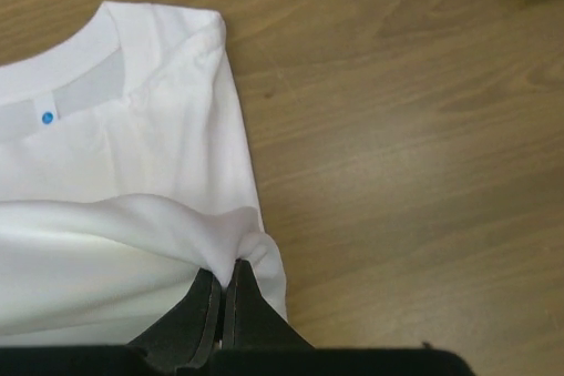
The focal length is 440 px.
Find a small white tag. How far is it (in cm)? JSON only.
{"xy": [45, 109], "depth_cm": 30.4}
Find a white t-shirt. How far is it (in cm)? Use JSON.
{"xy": [68, 181], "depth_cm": 30.3}
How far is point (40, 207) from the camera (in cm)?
16.4
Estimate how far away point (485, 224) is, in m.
0.277
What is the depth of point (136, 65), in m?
0.297
